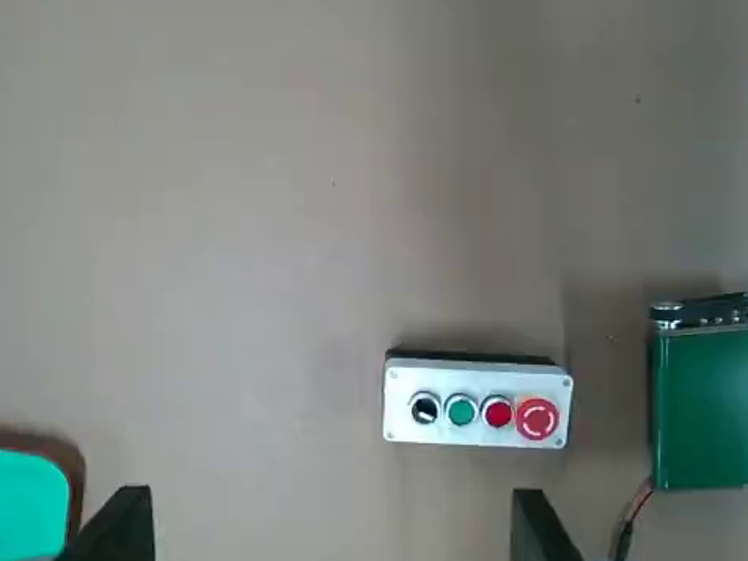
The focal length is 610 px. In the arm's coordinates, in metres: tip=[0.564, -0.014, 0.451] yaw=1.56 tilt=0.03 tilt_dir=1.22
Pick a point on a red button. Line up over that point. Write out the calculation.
Red button: at (539, 421)
Where the gripper would land: (355, 289)
Error right in the picture ≈ 0.162 m
Error up in the picture ≈ -0.108 m
Picture right, in the arm's axes = (cos(yaw), sin(yaw)) = (cos(1.56), sin(1.56)) = (0.011, 1.000)
Picture up, in the arm's axes = (-sin(yaw), cos(yaw)) = (-1.000, 0.011)
Move = error right * picture right + error up * picture up = 0.162 * (0.011, 1.000) + (-0.108) * (-1.000, 0.011) = (0.110, 0.161) m
Target = tip + move = (0.564, -0.014) + (0.110, 0.161) = (0.674, 0.147) m
Length of the move = sqrt(0.110^2 + 0.161^2) = 0.195 m
Already lined up (within 0.02 m)? 0.195 >= 0.02, so no
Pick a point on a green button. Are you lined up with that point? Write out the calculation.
Green button: at (462, 410)
Where the gripper would land: (355, 289)
Error right in the picture ≈ 0.096 m
Error up in the picture ≈ -0.101 m
Picture right, in the arm's axes = (cos(yaw), sin(yaw)) = (cos(1.56), sin(1.56)) = (0.011, 1.000)
Picture up, in the arm's axes = (-sin(yaw), cos(yaw)) = (-1.000, 0.011)
Move = error right * picture right + error up * picture up = 0.096 * (0.011, 1.000) + (-0.101) * (-1.000, 0.011) = (0.102, 0.095) m
Target = tip + move = (0.564, -0.014) + (0.102, 0.095) = (0.666, 0.081) m
Length of the move = sqrt(0.102^2 + 0.095^2) = 0.139 m
Lined up (within 0.02 m)? 0.139 >= 0.02, so no
